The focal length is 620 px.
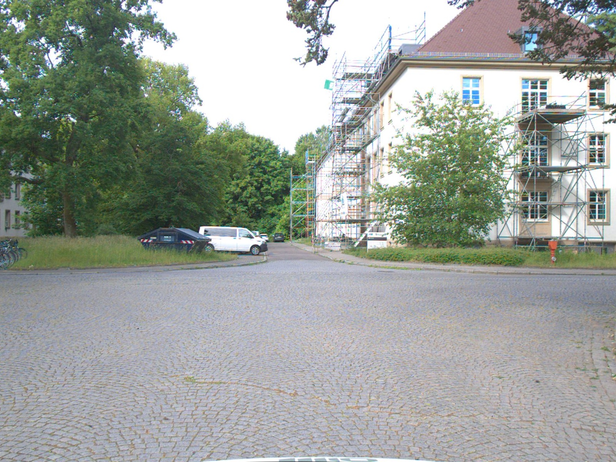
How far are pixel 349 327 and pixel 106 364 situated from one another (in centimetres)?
419

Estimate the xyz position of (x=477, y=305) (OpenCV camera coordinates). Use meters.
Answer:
(3.63, 1.53, 13.42)

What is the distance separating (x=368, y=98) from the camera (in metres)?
46.8

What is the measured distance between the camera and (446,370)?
7094 millimetres

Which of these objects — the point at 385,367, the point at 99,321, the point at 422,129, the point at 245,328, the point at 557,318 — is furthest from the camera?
the point at 422,129

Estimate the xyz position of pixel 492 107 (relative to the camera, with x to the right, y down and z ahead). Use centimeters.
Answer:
(1191, -758, 4040)

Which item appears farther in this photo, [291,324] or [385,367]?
[291,324]

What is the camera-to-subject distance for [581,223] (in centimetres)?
4077

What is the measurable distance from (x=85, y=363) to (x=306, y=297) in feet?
25.6

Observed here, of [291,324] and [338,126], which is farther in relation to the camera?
[338,126]

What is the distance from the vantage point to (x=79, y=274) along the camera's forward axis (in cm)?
2193

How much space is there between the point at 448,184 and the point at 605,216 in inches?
523

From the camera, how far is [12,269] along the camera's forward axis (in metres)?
25.6

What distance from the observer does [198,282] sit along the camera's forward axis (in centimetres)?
1844

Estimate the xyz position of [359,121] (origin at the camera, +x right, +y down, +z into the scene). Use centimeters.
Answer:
(433, -887, 5300)

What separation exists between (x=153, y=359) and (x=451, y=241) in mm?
29469

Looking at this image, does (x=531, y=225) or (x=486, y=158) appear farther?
(x=531, y=225)

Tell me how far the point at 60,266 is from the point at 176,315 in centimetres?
1709

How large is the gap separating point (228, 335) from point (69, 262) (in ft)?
65.9

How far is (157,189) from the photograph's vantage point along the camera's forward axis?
5959 cm

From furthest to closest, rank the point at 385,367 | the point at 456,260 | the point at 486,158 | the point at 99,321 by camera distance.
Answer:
the point at 486,158 > the point at 456,260 > the point at 99,321 > the point at 385,367

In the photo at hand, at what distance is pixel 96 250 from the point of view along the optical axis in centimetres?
2851

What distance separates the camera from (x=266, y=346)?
8230 mm
